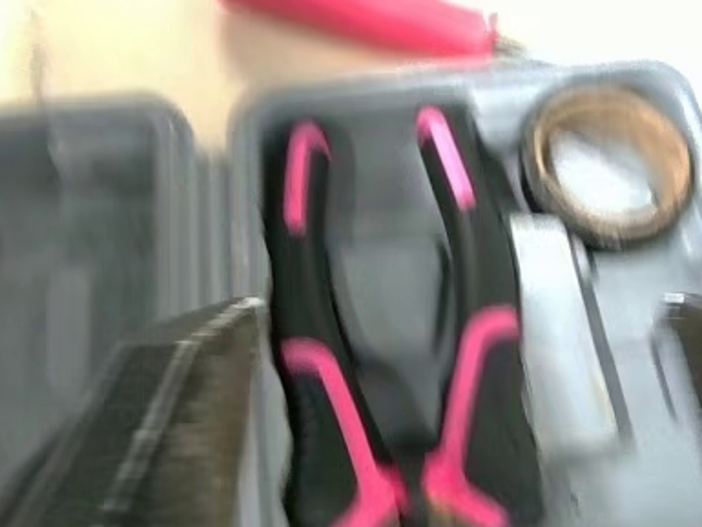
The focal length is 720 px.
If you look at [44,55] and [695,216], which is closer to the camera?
[695,216]

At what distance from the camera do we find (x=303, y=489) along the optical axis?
137mm

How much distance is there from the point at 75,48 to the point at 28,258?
0.075 metres

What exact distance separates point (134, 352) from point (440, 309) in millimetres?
98

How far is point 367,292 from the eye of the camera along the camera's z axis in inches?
6.54

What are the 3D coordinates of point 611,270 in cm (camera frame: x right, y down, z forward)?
(6.2, 0.2, 16.6)

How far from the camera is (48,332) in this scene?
0.553 feet

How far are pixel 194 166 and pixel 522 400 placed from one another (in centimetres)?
9.0

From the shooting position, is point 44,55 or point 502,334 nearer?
point 502,334

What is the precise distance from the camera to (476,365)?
13.8cm

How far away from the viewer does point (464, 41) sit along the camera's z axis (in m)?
0.202

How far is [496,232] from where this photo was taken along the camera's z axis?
15.4 cm

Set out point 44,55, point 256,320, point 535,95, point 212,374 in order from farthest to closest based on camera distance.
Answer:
point 44,55 > point 535,95 > point 256,320 > point 212,374

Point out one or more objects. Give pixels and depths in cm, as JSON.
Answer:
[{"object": "tape roll", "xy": [608, 165], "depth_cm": 17.6}]

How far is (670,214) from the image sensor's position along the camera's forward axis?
16.4 centimetres

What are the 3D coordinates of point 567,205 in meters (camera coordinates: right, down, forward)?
(0.051, -0.014, 0.164)

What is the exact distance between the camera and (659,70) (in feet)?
0.576

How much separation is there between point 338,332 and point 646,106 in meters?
0.094
